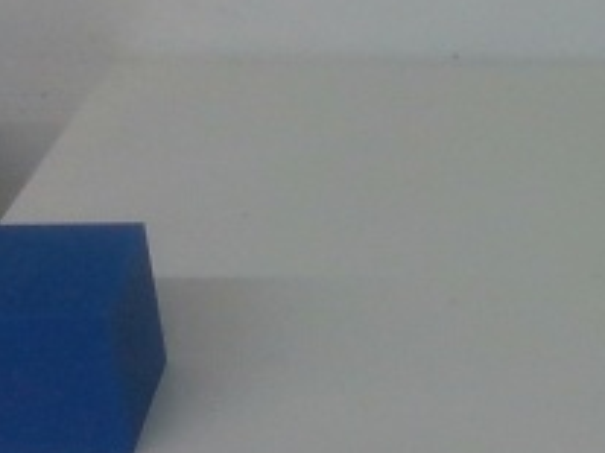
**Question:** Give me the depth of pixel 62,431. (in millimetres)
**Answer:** around 399 mm

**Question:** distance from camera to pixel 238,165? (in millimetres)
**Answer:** around 573 mm

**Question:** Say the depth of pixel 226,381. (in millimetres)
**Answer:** around 436 mm

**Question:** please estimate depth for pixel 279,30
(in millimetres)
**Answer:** around 652 mm

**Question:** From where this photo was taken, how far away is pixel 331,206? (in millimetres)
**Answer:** around 533 mm

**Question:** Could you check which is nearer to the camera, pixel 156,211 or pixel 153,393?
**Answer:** pixel 153,393

